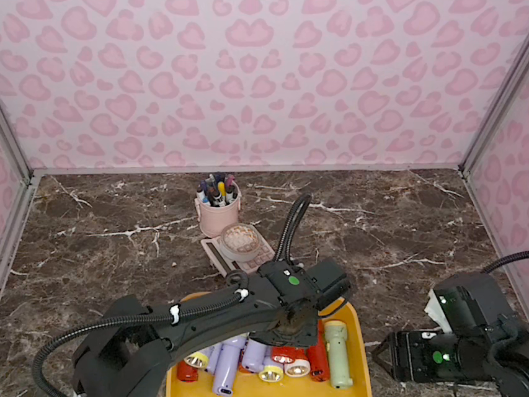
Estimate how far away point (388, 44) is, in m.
1.006
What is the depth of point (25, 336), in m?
0.937
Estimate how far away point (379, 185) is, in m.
1.196
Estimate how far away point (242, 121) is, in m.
1.163
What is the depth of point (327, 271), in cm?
68.3
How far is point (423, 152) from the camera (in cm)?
123.5
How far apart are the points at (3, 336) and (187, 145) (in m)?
0.615
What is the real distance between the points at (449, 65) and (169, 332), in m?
0.904
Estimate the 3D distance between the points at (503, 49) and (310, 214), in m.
0.551
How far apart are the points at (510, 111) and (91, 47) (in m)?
0.966
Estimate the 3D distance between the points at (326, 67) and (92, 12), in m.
0.515
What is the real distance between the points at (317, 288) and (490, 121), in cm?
76.4
